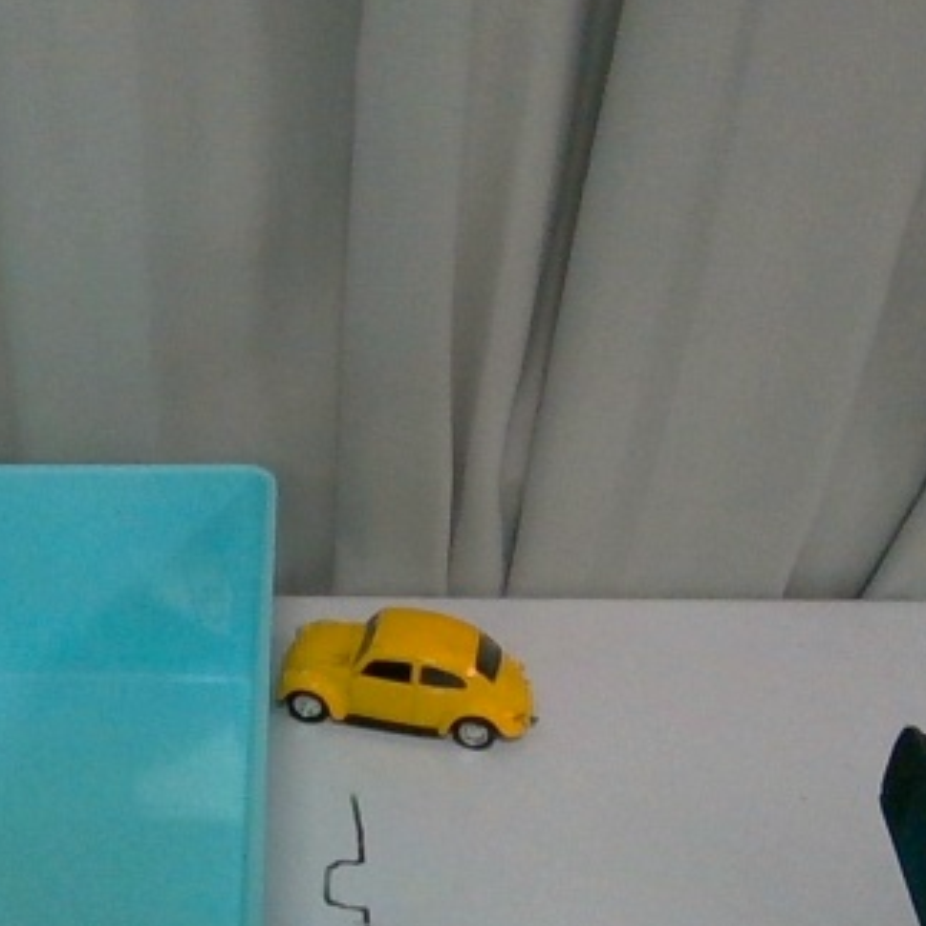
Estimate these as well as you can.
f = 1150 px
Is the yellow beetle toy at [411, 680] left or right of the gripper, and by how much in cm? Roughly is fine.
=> right by 3 cm
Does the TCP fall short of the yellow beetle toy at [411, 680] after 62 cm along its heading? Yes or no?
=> no
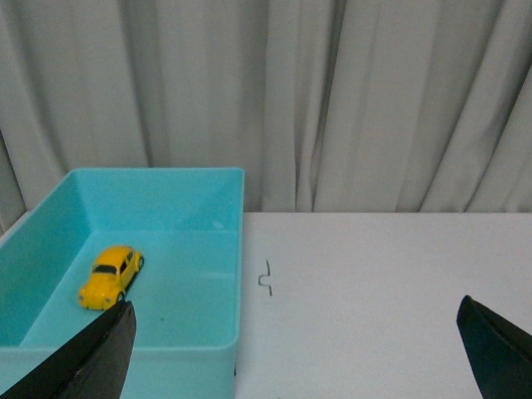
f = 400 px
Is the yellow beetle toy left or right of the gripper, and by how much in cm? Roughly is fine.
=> left by 17 cm
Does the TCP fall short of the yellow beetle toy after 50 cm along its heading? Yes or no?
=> no
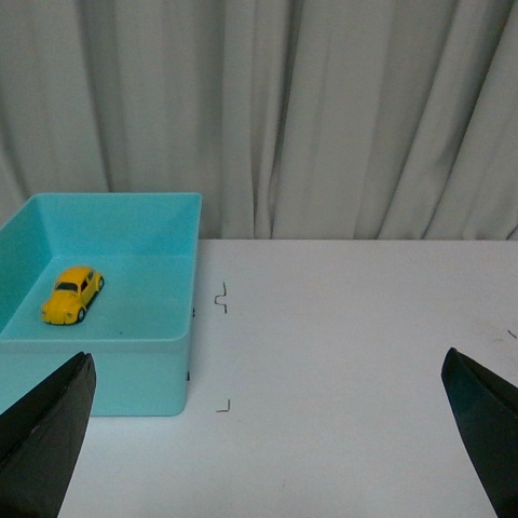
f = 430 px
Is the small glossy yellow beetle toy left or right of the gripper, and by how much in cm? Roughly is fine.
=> left by 18 cm
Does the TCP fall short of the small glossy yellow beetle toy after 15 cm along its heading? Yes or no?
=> yes
